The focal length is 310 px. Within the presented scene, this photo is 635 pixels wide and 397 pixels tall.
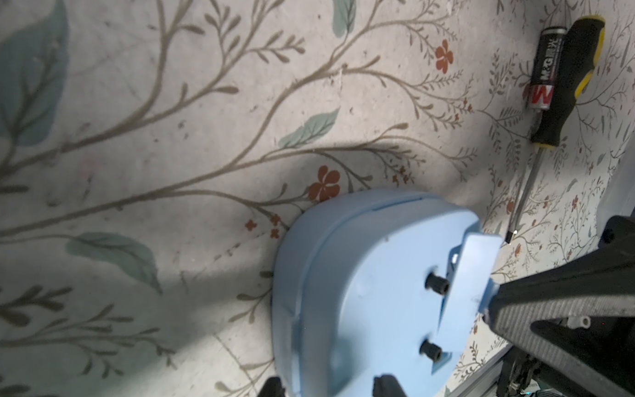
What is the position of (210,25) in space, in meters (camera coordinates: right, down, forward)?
(-0.029, -0.043, 0.087)

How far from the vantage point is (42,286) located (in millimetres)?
76

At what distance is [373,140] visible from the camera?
0.132 metres

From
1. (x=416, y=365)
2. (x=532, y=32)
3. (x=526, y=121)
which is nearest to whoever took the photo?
(x=416, y=365)

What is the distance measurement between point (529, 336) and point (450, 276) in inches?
1.67

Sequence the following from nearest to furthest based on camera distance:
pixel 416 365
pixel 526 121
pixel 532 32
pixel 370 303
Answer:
pixel 370 303 < pixel 416 365 < pixel 532 32 < pixel 526 121

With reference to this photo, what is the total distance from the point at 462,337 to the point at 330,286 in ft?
0.255

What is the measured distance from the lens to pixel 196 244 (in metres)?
0.096

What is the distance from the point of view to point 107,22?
0.074m

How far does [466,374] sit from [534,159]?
0.178m

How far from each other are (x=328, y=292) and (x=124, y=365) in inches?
2.49

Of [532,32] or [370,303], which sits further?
[532,32]

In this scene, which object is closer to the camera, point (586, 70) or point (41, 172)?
point (41, 172)

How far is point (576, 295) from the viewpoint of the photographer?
113mm

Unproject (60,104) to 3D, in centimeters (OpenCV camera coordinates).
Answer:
(-5.7, -1.9, 7.2)

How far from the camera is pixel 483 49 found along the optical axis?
0.550 feet

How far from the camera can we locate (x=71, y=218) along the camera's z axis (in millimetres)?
77

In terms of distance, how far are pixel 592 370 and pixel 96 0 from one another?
19.5 cm

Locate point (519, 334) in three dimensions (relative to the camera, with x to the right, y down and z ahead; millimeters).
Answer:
(83, 52, 121)

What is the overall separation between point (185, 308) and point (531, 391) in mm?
412

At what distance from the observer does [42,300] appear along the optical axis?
7.6 cm

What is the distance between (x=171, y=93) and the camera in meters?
0.084
